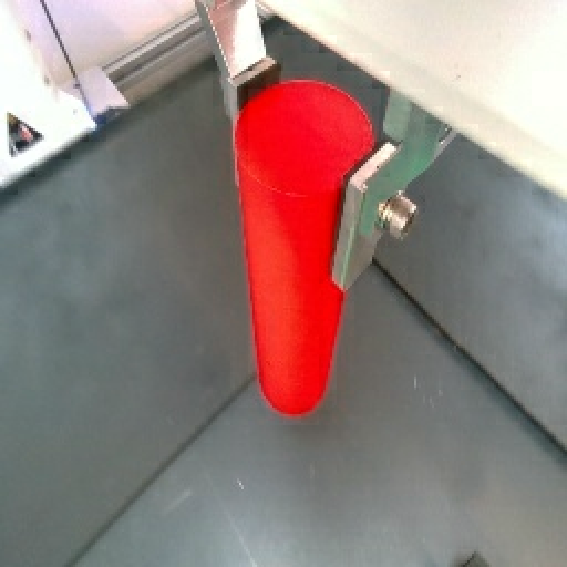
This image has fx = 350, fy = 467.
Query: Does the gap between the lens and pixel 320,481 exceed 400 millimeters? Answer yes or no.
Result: no
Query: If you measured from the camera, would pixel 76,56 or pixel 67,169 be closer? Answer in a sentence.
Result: Pixel 67,169 is in front.
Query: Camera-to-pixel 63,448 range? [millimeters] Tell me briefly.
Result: 284 millimeters or so.
